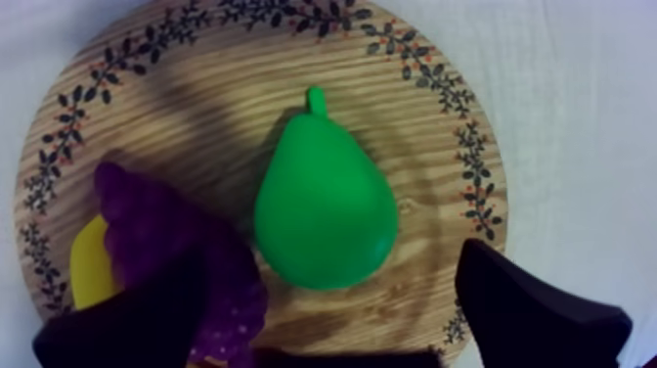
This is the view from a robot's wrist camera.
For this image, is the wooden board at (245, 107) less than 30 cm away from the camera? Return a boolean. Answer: True
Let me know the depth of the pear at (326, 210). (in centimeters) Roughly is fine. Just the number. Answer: 16
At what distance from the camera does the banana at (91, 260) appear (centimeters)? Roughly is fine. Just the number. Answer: 17
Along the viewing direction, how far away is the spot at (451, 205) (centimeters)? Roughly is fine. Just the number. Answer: 24
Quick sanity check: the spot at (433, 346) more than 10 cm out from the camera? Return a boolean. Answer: True
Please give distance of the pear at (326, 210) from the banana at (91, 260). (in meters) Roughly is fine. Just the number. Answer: 0.13
